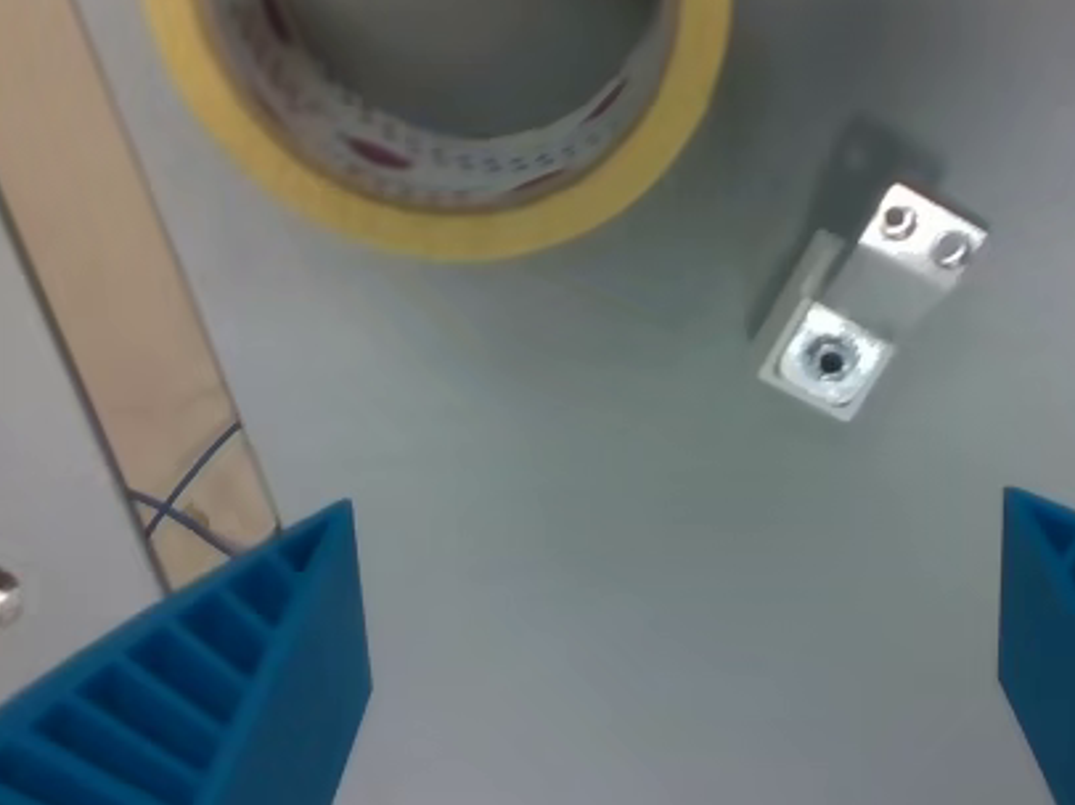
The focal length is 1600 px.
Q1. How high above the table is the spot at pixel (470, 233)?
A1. Relative to the table, the height of the spot at pixel (470, 233) is 0.052 metres.

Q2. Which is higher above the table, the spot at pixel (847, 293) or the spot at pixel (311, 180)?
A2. The one that's higher is the spot at pixel (311, 180).

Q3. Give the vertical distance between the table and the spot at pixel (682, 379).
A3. Measured up from the table, the spot at pixel (682, 379) is at 0.000 metres.

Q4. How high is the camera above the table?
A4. The lens's height over the table is 0.331 metres.

